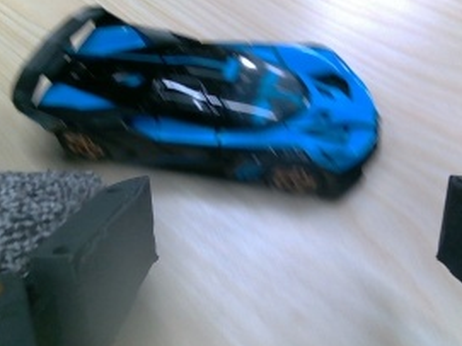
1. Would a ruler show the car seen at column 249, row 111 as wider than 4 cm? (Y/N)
Y
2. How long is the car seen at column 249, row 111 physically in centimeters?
15.0 cm, roughly.
